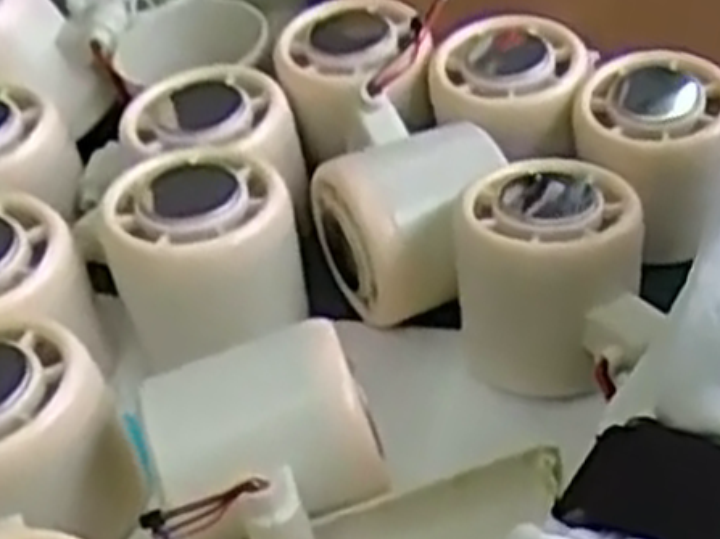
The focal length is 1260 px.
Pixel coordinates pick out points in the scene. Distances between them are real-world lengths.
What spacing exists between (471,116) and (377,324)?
3.03 inches

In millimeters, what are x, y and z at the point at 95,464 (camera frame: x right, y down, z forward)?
(-70, 54, 367)

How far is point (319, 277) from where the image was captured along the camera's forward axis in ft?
1.426

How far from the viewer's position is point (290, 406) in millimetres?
330

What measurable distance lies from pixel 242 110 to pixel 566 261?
142 mm

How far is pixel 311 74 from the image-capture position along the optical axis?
1.490 feet

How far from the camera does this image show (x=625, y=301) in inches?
14.27

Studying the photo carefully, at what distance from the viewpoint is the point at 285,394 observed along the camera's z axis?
332 mm

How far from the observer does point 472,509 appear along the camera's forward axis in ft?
1.107

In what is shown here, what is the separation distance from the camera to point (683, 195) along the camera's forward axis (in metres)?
0.409

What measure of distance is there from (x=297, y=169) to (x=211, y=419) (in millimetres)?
150

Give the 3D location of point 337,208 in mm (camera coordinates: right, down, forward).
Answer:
(-6, -19, 409)

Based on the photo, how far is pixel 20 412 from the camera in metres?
0.353

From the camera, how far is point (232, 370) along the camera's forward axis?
345 millimetres

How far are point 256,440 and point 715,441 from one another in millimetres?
134

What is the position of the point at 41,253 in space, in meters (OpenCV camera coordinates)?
(-0.091, -0.004, 0.405)
